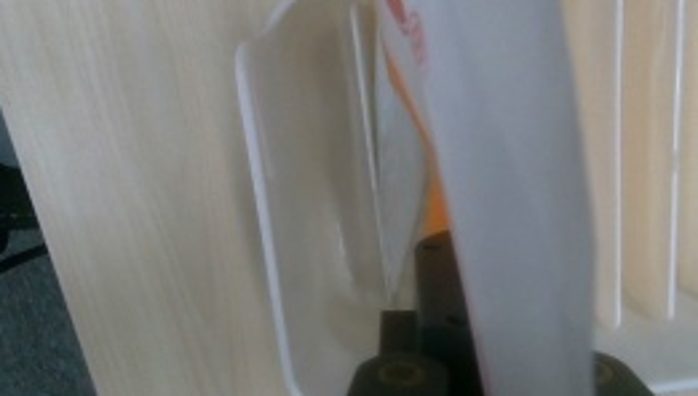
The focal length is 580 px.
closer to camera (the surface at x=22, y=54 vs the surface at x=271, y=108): the surface at x=271, y=108
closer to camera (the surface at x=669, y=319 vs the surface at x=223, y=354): the surface at x=669, y=319
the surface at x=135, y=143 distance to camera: 265 mm
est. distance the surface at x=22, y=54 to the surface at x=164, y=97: 58 mm
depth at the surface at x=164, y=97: 260 mm
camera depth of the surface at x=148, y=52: 255 mm
